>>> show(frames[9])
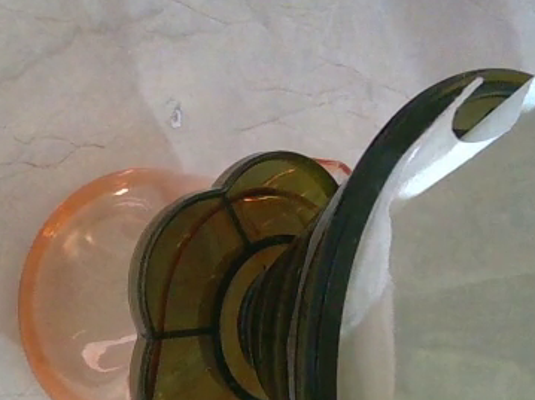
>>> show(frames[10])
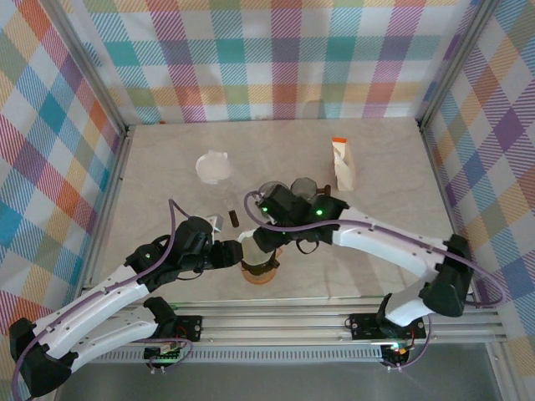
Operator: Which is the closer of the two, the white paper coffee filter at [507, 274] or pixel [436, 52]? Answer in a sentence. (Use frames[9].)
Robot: The white paper coffee filter at [507, 274] is in front.
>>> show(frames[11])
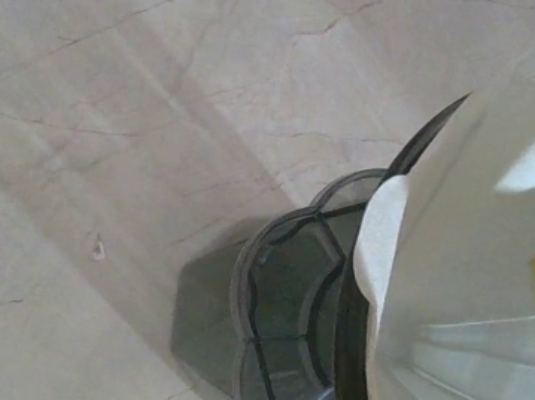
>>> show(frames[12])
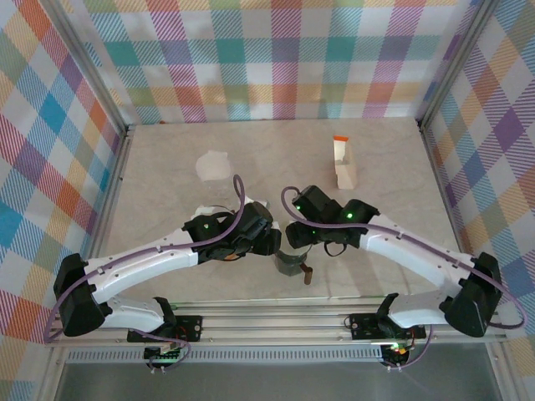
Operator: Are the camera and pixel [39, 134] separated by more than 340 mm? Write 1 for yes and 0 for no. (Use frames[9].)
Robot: 0
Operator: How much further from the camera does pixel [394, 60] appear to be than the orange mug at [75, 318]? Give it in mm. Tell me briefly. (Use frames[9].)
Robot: 133 mm.
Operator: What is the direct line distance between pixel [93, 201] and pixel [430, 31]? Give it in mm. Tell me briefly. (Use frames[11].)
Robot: 198 mm
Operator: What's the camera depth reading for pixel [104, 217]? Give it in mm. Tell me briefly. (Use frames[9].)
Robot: Maybe 228 mm.
